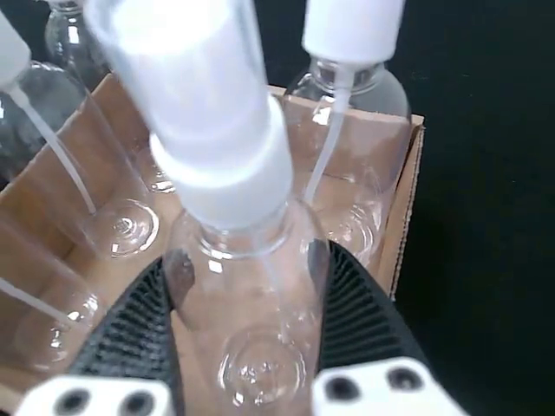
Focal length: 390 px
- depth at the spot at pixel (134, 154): 219 mm.
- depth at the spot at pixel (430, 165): 213 mm.
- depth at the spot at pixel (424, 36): 274 mm.
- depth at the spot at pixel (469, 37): 272 mm.
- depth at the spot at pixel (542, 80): 244 mm.
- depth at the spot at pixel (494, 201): 198 mm.
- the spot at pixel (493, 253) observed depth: 183 mm.
